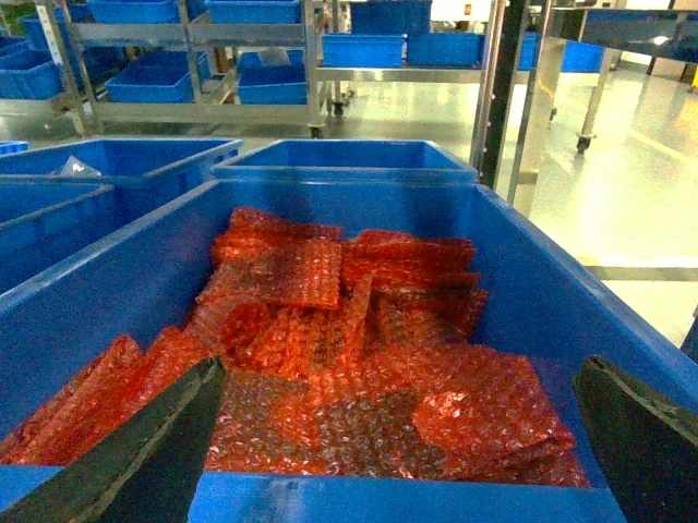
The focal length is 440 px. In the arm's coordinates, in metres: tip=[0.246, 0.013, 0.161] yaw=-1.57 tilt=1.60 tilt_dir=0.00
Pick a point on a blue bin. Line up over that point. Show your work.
Blue bin: at (534, 277)
Spot straight below the gripper: (386, 503)
Gap right in the picture ≈ 0.124 m
Gap up in the picture ≈ 0.216 m
Picture right, in the arm's axes = (cos(yaw), sin(yaw)) = (cos(-1.57), sin(-1.57)) = (0.001, -1.000)
Picture up, in the arm's axes = (-sin(yaw), cos(yaw)) = (1.000, 0.001)
Move = gap right * picture right + gap up * picture up = 0.124 * (0.001, -1.000) + 0.216 * (1.000, 0.001) = (0.216, -0.124) m
New position = tip + move = (0.246, 0.013) + (0.216, -0.124) = (0.462, -0.111) m
Length of the move = sqrt(0.216^2 + (-0.124)^2) = 0.249 m
Lined up already (within 0.02 m)? 0.249 >= 0.02, so no
